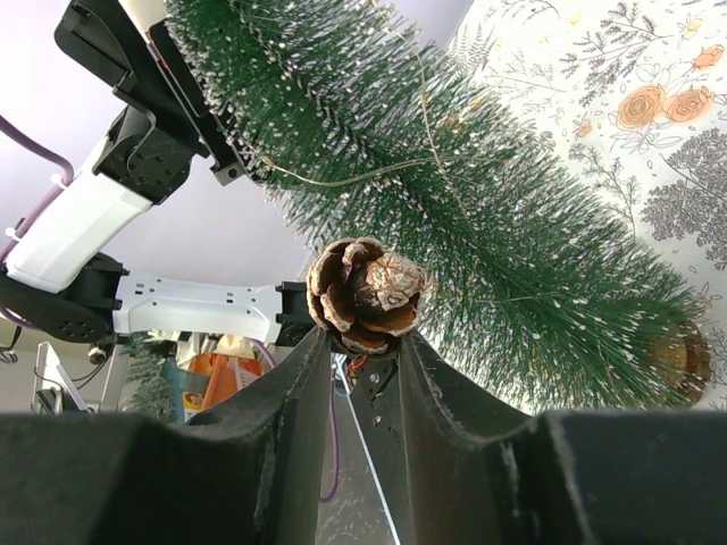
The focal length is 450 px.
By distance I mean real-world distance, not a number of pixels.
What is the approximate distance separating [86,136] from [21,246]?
34.1 centimetres

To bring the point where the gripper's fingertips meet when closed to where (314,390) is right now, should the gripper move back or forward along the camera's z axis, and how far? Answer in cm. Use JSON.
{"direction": "back", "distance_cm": 6.0}

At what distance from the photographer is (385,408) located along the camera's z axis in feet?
1.923

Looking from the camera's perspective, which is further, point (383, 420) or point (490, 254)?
point (383, 420)

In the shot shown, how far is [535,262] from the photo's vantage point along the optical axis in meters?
0.205

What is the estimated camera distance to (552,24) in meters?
0.506

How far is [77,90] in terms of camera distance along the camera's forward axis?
2.133 feet

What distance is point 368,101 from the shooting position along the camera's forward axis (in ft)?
0.557

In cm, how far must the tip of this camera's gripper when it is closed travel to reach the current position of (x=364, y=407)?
50.8

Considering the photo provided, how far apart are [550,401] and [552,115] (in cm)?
35.7

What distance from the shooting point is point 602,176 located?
1.330ft

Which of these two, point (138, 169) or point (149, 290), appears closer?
point (138, 169)

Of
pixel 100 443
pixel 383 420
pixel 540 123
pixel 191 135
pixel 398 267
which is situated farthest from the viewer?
pixel 383 420

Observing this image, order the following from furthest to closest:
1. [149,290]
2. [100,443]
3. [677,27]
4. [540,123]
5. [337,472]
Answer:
1. [337,472]
2. [149,290]
3. [540,123]
4. [677,27]
5. [100,443]

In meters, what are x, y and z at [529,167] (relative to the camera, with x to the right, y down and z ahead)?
(0.068, -0.046, 0.187)

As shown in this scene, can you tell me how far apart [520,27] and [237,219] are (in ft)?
1.844

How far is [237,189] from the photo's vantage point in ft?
2.645

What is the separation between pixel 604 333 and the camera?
0.217 metres

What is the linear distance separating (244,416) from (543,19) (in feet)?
1.968

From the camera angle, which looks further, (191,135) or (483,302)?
(191,135)

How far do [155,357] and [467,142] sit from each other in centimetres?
82.2

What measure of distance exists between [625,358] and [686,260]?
0.522 feet

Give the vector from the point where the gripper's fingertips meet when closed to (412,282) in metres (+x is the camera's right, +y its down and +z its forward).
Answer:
(0.014, -0.018, -0.023)

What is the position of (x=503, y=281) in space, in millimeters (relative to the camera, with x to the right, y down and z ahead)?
(63, 2, 208)

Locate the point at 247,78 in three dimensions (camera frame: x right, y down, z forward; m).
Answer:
(-0.045, -0.073, 0.163)

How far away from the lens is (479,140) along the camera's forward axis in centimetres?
17.9

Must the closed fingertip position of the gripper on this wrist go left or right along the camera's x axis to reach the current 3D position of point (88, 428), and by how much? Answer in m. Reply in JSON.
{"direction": "left", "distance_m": 0.019}
